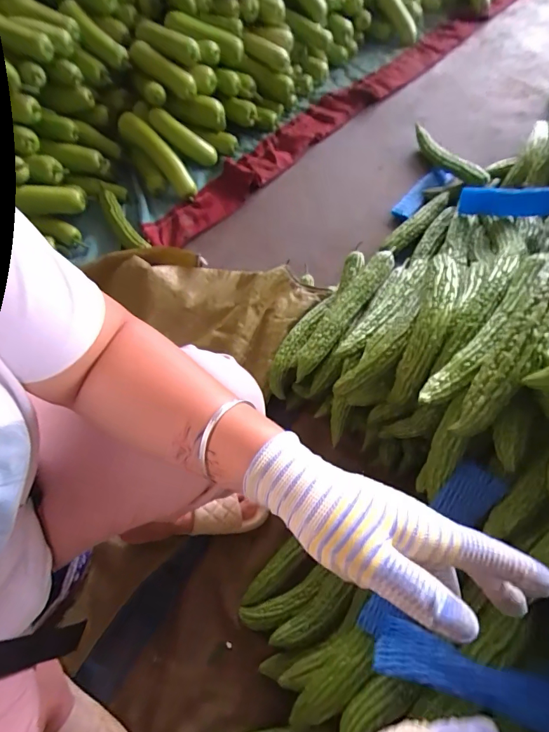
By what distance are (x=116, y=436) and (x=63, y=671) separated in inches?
19.63

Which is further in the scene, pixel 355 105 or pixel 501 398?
pixel 355 105

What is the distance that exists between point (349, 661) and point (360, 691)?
0.03 meters

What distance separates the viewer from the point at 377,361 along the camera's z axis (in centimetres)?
56.9

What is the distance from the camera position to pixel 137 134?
1.06 m

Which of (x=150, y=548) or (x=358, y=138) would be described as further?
(x=358, y=138)

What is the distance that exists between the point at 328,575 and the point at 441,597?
0.46 m

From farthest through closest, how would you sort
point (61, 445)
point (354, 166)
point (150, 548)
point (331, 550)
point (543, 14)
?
point (543, 14) → point (354, 166) → point (150, 548) → point (61, 445) → point (331, 550)

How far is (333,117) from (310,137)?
14.7 cm

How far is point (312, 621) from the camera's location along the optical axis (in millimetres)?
593

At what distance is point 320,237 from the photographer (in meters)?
1.09

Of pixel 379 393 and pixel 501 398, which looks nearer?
pixel 501 398

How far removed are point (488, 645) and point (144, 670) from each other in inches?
19.35

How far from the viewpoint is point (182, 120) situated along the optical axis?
43.77 inches

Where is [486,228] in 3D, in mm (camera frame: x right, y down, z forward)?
(447, -290, 877)

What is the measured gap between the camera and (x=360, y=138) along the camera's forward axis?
1.20m

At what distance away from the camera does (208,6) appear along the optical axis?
1112 millimetres

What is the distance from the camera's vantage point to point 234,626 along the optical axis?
62.7 centimetres

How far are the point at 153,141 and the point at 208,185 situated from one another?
0.17 m

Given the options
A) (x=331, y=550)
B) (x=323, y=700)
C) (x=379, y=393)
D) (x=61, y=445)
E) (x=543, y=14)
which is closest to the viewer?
(x=331, y=550)

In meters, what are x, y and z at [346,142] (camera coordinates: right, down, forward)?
(0.208, -0.643, 1.198)

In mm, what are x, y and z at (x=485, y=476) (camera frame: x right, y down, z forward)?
(259, 136, 512)

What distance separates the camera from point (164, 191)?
3.598ft
